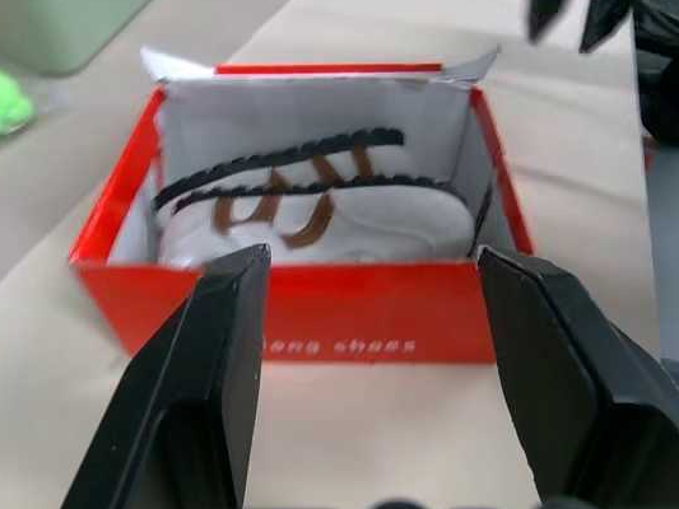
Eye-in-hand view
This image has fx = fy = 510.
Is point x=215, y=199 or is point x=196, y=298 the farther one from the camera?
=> point x=215, y=199
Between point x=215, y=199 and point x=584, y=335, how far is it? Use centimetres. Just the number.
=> 22.4
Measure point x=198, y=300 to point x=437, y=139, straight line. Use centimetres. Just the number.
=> 26.9
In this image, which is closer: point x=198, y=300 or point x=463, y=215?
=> point x=198, y=300
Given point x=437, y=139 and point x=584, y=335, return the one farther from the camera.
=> point x=437, y=139
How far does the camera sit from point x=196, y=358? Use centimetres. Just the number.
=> 6.5
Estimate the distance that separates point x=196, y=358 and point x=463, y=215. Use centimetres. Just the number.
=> 20.5
